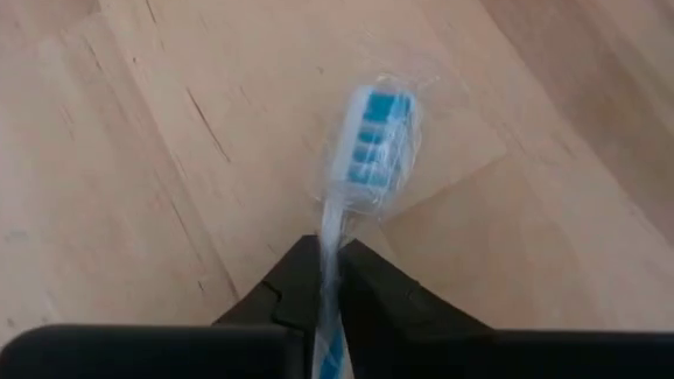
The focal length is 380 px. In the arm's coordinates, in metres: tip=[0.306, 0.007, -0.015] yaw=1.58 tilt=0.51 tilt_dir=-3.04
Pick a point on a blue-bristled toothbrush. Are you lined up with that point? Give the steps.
Blue-bristled toothbrush: at (379, 132)
Spot straight below the gripper: (334, 250)
Gap right in the image: about 0.011 m
Gap up in the image: about 0.031 m
Image right, in the arm's axes = (cos(yaw), sin(yaw)) = (cos(1.58), sin(1.58)) = (-0.009, 1.000)
Image up, in the arm's axes = (-sin(yaw), cos(yaw)) = (-1.000, -0.009)
Move = gap right * image right + gap up * image up = 0.011 * (-0.009, 1.000) + 0.031 * (-1.000, -0.009) = (-0.031, 0.011) m
Goal = tip + move = (0.306, 0.007) + (-0.031, 0.011) = (0.275, 0.018) m
Length of the move = sqrt((-0.031)^2 + 0.011^2) = 0.033 m
Lined up (within 0.02 m)? 0.033 >= 0.02, so no
